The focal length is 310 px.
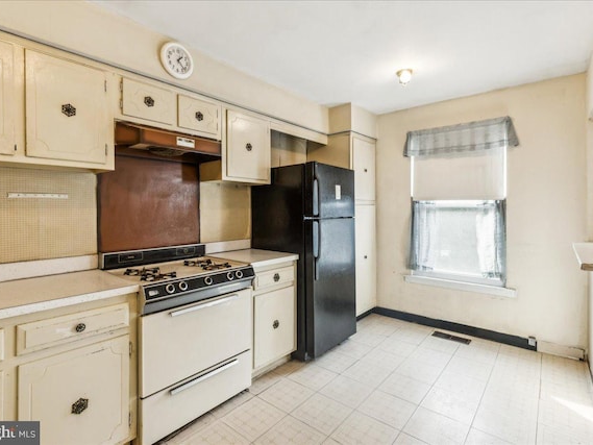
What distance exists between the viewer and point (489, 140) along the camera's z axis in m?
3.12

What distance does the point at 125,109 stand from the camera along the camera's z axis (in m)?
2.02

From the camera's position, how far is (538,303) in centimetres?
292

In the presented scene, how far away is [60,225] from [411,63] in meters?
2.89

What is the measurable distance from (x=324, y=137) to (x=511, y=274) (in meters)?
2.47

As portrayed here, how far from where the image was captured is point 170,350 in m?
1.86

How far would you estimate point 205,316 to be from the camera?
2039 millimetres

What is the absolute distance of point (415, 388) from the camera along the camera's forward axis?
7.80 ft

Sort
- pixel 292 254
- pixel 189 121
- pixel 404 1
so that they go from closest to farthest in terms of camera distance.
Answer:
pixel 404 1, pixel 189 121, pixel 292 254

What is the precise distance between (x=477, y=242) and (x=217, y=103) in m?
2.93

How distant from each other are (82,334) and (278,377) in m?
1.54

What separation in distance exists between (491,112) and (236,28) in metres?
2.63

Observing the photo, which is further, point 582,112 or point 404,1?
point 582,112

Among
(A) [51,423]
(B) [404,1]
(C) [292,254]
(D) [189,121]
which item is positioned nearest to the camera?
(A) [51,423]

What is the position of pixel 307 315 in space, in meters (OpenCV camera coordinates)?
(0.10, 0.83, 2.77)

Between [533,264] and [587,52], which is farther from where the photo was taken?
[533,264]

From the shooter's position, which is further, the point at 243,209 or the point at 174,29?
the point at 243,209

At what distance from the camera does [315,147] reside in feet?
12.6

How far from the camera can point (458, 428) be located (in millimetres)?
1927

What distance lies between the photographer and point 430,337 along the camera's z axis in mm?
3302

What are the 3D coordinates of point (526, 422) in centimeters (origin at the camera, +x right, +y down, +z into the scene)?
(149, 129, 196)

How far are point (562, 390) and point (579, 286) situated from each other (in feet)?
3.20

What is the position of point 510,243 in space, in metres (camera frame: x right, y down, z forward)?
(2.15, 0.21, 3.07)
